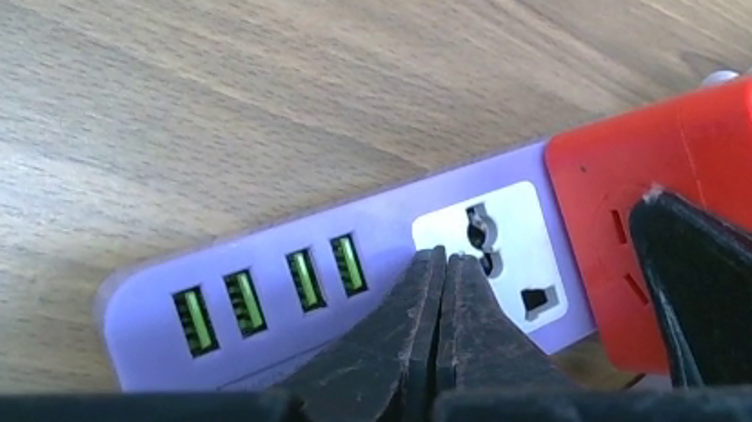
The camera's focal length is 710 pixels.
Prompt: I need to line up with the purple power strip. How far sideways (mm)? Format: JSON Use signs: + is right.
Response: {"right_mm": -52}

